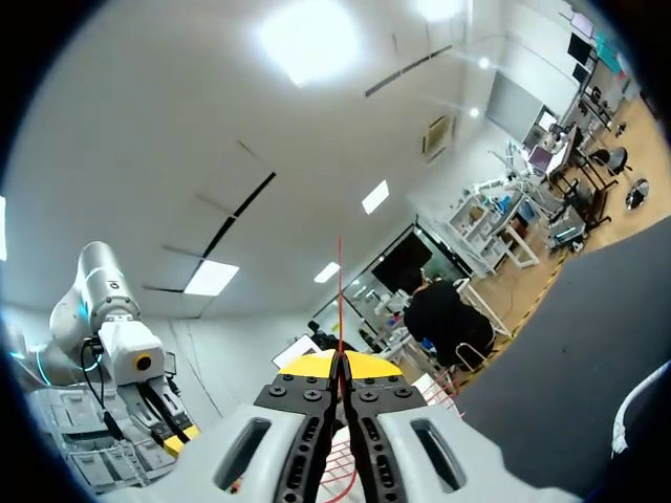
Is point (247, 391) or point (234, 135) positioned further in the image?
point (247, 391)

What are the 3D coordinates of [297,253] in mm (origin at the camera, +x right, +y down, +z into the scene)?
(-722, -53, 3582)

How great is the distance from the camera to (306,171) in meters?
2.28

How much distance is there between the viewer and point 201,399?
177.5 centimetres

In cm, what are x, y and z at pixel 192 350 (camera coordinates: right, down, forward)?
(-197.6, 125.1, 225.2)

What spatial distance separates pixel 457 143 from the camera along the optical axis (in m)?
4.24

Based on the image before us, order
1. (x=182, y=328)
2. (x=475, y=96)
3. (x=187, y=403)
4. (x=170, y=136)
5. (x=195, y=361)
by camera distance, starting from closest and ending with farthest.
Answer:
(x=170, y=136) < (x=187, y=403) < (x=195, y=361) < (x=182, y=328) < (x=475, y=96)

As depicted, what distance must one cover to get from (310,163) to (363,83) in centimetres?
104.6

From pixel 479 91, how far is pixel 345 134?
3.66m

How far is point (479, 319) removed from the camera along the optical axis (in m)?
1.20

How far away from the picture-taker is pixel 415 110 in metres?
2.52

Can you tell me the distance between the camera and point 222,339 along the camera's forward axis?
2964 millimetres

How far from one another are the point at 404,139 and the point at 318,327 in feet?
11.12

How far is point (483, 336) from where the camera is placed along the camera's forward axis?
3.720 ft

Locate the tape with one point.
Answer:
(339,284)

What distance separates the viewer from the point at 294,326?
533.8 cm

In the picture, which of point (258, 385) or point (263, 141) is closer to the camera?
point (263, 141)

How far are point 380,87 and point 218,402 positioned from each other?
4.08 metres
